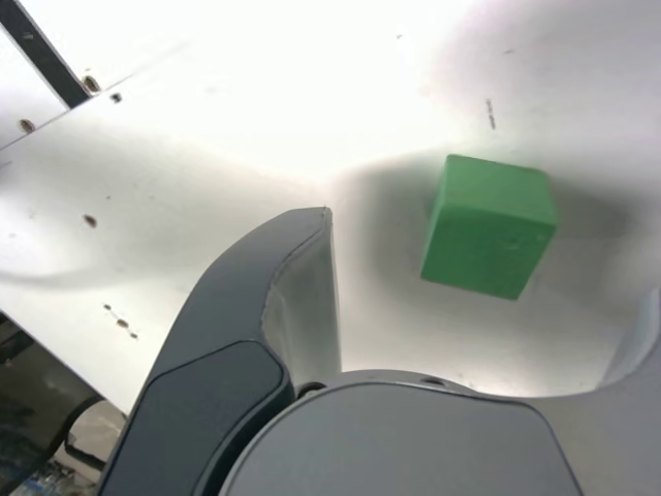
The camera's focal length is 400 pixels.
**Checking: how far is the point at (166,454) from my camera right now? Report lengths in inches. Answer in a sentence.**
The distance from the camera to the point at (166,454) is 2.4 inches.

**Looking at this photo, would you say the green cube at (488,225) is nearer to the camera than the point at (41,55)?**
yes

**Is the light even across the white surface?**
No, some areas are overexposed.

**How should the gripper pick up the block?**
Place the fingers on two opposite sides of the block and close them gently until it is held.

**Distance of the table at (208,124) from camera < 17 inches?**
yes

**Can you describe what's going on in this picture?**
A dark grey gripper reaches over a white surface marked with small dark spots and scuffs, and a plain green block sits in front of it. Bright light washes out parts of the surface, and some clutter, including a dark cable, shows past the edge at the lower left.

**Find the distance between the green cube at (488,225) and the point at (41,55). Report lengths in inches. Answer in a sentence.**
Between the green cube at (488,225) and the point at (41,55), the distance is 8.9 inches.

